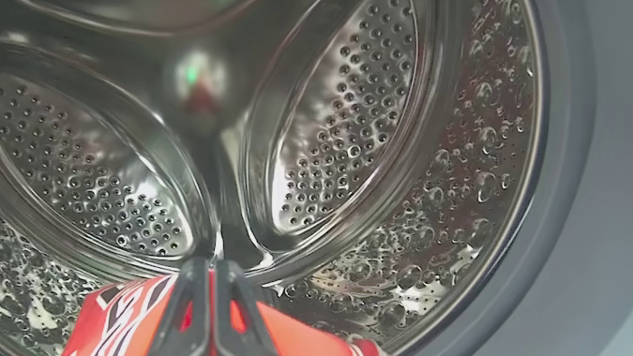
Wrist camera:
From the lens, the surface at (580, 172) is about 0.18 metres away.
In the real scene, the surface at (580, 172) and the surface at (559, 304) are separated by 0.05 metres, point to point.
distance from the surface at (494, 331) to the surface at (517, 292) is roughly 0.02 metres
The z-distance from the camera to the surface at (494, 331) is 0.23 metres.
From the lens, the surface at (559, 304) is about 0.20 metres away.
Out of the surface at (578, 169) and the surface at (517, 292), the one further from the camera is the surface at (517, 292).
